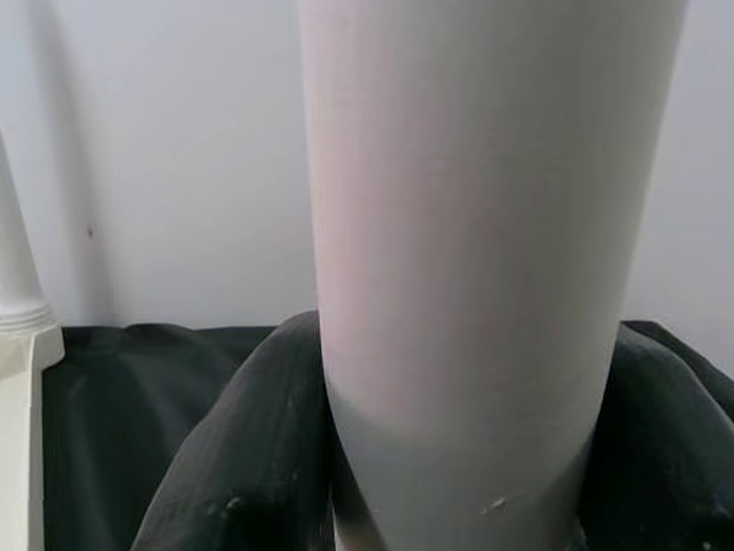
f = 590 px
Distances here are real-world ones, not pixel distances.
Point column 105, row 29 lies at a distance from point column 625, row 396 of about 614 mm.
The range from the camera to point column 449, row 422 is 60 mm.
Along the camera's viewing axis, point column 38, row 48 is 560 mm out.
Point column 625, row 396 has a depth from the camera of 66 mm.
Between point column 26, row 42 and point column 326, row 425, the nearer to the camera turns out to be point column 326, row 425.
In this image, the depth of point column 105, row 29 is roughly 560 mm.
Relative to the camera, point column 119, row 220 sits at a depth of 615 mm.
